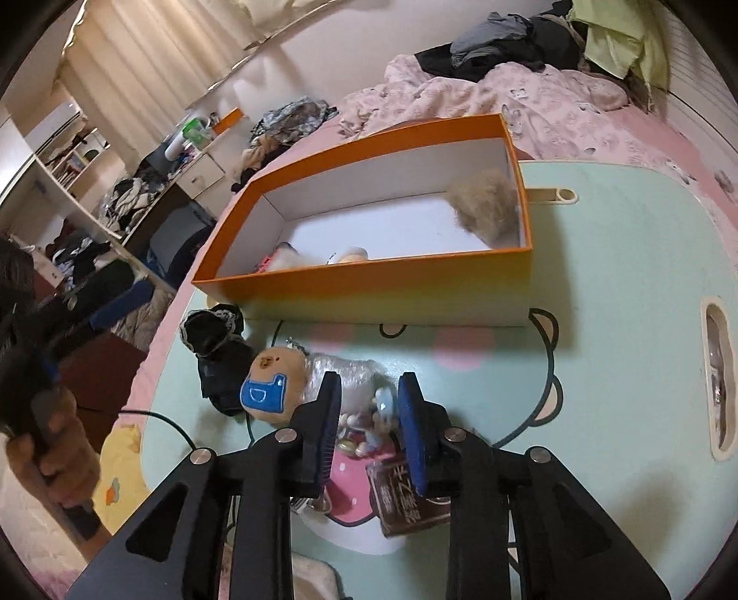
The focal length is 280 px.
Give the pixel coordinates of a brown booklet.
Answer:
(406, 501)

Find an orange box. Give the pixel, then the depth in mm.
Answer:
(369, 282), 132 mm

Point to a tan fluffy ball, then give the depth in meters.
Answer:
[485, 208], 0.148 meters

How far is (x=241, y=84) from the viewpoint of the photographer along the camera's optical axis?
0.945m

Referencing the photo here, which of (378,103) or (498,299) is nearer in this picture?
(498,299)

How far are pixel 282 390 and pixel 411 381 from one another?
6.9 cm

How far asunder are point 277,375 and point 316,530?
0.096 metres

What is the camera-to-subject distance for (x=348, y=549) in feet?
0.379

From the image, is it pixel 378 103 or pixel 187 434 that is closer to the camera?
pixel 187 434

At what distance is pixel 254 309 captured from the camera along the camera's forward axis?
0.691ft

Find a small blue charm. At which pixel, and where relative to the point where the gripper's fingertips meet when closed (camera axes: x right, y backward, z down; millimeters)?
[383,409], offset (5, 2, 9)

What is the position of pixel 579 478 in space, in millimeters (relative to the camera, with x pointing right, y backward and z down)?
(97, -88, 78)

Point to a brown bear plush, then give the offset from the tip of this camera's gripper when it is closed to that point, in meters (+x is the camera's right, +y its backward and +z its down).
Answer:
(272, 386), offset (-0.052, -0.010, 0.002)

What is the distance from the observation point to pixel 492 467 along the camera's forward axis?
61mm

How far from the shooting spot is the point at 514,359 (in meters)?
0.134

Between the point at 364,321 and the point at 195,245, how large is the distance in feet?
5.344

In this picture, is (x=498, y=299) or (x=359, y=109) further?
(x=359, y=109)

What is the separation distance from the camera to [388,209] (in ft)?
0.739

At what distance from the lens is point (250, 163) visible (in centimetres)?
112.4

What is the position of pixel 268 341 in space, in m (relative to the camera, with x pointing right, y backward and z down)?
(-0.083, -0.221, 0.024)

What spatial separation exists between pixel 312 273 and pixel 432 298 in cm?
5.9

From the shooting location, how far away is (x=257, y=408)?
139 mm
